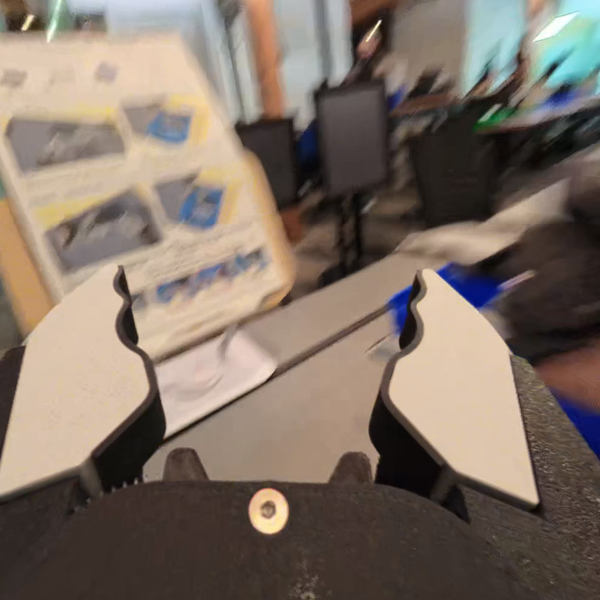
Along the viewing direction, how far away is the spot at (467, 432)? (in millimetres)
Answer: It's 70 millimetres away.
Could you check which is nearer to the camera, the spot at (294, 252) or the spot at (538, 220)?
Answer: The spot at (538, 220) is the nearer one.
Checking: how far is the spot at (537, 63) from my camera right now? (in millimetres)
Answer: Roughly 4731 millimetres from the viewpoint.
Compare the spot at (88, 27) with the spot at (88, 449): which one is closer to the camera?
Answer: The spot at (88, 449) is closer to the camera.
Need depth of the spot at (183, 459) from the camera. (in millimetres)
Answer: Roughly 60 millimetres.
